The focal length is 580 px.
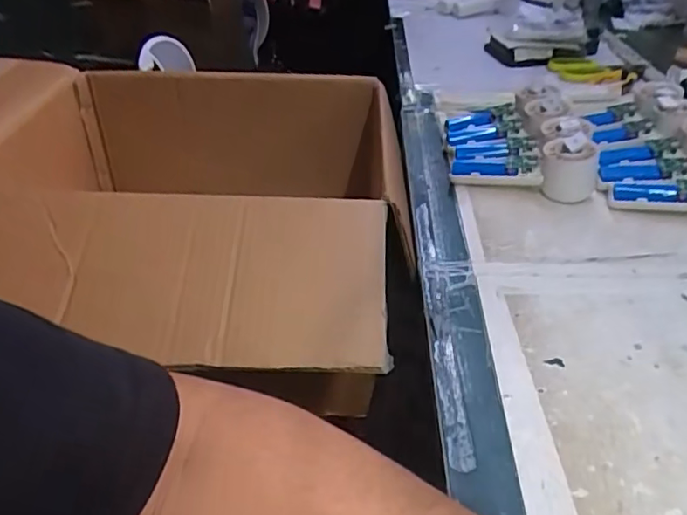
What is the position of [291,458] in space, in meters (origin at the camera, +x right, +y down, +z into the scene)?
(-0.024, 0.096, 0.274)

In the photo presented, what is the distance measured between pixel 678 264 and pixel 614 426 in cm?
21.7

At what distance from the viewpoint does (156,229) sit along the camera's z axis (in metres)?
0.490

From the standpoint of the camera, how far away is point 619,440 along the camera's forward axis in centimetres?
37.5

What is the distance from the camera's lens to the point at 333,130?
77.2cm

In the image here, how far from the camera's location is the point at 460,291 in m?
0.501

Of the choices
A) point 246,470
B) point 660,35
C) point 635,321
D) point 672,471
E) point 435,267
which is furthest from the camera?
point 660,35

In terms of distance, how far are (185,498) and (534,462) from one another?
0.713ft

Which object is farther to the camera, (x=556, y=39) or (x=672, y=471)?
(x=556, y=39)

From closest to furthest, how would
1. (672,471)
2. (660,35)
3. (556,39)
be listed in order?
(672,471) → (556,39) → (660,35)

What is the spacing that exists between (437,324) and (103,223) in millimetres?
299

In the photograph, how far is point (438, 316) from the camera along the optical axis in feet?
1.576

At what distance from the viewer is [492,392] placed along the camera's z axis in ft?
1.349

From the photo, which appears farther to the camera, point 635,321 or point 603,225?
point 603,225

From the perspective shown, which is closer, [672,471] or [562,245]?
[672,471]

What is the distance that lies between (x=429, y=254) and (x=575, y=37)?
624 mm

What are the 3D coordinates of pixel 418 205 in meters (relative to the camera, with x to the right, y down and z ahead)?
(0.081, -0.056, 0.617)

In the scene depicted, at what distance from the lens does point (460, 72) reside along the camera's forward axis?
3.284 feet

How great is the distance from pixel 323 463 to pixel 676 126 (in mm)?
601

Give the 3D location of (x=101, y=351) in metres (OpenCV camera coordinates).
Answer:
(-0.120, 0.047, 0.290)

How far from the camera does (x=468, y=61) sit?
1004mm

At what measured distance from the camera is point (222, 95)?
0.767m

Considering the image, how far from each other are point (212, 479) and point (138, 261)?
0.889ft
